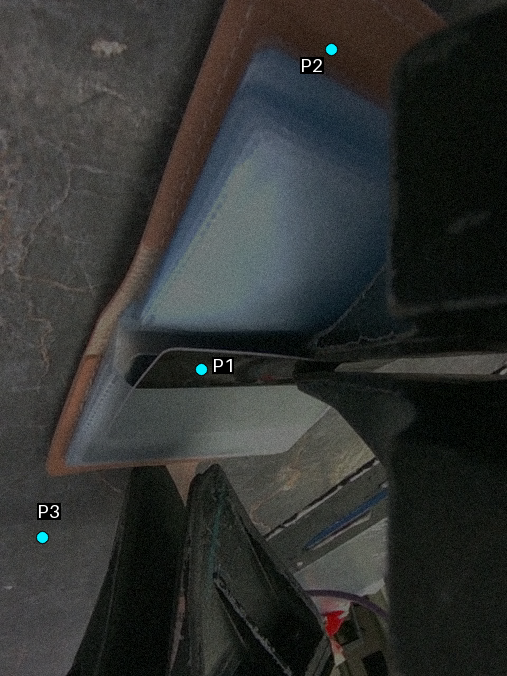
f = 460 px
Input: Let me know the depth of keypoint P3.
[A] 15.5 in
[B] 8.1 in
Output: B
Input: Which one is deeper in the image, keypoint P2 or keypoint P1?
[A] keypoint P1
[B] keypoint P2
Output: A
